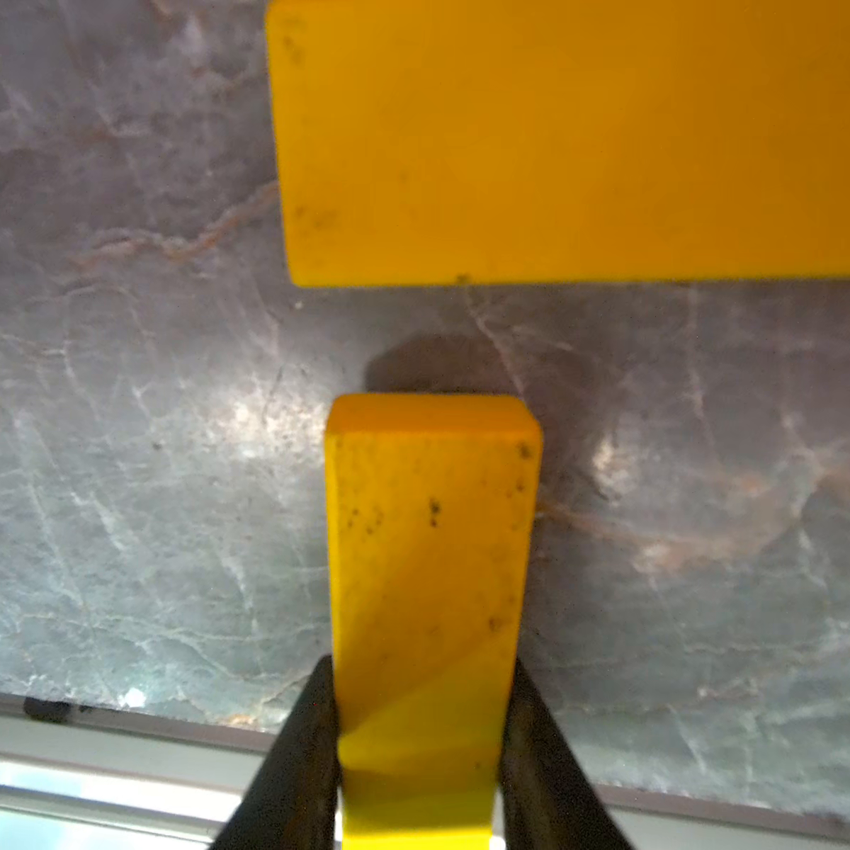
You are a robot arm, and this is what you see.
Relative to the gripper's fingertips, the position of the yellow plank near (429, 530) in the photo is higher.
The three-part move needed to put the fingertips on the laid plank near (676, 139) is 1.1 inches right, 3.5 inches up and 0.1 inches back.
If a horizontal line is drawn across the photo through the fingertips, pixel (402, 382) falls above it.
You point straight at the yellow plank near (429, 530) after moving 0.1 inches right and 1.7 inches up.
